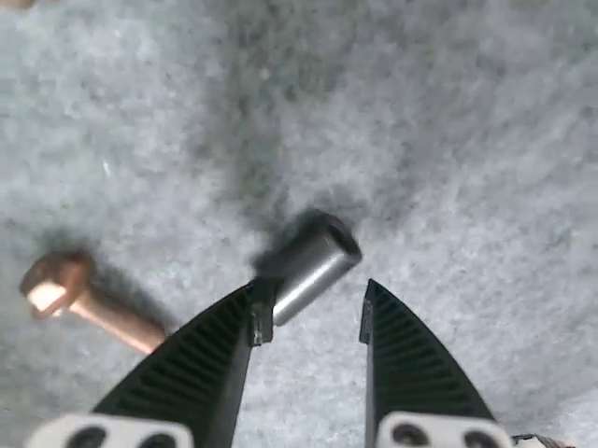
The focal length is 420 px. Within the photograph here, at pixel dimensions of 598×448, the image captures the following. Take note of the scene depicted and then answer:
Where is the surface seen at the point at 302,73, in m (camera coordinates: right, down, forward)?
(-0.001, -0.035, 0.097)

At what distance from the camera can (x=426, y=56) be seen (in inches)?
3.88

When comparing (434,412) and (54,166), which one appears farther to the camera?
(54,166)

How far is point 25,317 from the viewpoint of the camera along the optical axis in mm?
134

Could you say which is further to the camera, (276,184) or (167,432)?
(276,184)

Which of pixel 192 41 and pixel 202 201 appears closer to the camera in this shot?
pixel 192 41

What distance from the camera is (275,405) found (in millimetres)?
188

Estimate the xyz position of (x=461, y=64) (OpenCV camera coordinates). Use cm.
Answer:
(3.7, -3.8, 10.1)

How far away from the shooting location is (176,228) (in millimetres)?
119

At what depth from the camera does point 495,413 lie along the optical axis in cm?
21.6

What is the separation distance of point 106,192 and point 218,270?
40 millimetres

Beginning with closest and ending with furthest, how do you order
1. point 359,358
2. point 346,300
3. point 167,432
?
point 167,432 < point 346,300 < point 359,358

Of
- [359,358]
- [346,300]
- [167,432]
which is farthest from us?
[359,358]

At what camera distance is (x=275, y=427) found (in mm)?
201

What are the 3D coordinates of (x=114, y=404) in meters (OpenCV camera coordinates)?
(-0.037, 0.034, 0.080)

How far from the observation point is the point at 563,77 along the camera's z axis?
0.106 m

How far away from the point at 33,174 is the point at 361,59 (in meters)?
0.084

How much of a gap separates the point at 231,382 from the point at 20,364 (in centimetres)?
9.9

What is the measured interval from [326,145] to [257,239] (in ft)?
0.118

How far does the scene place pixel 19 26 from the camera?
0.084m

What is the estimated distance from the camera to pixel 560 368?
0.196 m

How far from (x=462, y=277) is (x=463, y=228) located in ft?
0.076

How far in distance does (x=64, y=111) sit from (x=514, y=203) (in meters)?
0.125
